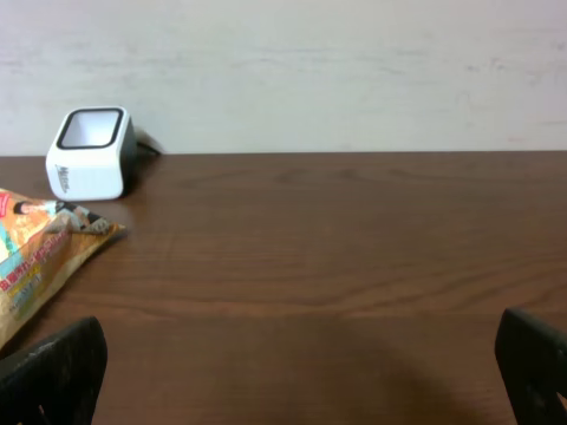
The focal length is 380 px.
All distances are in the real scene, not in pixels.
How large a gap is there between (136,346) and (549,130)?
0.658m

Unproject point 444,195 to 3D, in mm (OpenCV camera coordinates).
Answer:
(209, -22, 489)

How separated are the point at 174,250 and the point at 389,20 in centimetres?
41.6

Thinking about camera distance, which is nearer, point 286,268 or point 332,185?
point 286,268

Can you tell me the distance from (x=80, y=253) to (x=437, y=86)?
519 millimetres

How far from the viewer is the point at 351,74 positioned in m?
0.556

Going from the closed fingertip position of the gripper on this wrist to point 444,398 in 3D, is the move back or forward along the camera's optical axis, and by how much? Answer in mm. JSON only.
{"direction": "forward", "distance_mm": 159}

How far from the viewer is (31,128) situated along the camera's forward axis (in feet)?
1.972

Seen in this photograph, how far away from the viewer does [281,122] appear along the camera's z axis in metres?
0.593

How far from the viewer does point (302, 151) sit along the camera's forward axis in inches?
24.26

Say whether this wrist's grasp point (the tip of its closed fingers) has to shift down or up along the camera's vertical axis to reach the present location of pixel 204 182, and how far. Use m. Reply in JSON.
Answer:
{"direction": "up", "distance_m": 0.076}

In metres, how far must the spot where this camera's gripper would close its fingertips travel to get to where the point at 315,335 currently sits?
0.217

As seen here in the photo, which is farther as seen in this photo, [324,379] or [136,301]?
[136,301]

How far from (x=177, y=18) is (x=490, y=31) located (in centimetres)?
43.5

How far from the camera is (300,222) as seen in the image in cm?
44.2

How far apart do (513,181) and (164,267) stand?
466 mm

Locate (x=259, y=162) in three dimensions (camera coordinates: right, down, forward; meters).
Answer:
(-0.036, -0.077, 0.588)

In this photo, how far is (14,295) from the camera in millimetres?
291

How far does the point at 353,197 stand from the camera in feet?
1.601

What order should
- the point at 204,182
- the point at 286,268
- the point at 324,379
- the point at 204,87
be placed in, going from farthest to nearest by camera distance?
the point at 204,87, the point at 204,182, the point at 286,268, the point at 324,379

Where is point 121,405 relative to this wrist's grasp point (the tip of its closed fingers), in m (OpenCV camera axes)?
(-0.110, 0.094, 0.162)

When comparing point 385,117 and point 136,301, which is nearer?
point 136,301

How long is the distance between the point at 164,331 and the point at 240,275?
0.085 meters

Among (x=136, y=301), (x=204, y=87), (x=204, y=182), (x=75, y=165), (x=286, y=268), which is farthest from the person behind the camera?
(x=204, y=87)

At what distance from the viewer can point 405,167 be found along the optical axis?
0.561 m

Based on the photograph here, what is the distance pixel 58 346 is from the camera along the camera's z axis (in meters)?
0.079

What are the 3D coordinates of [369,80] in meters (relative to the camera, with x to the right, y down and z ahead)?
(0.127, -0.194, 0.559)
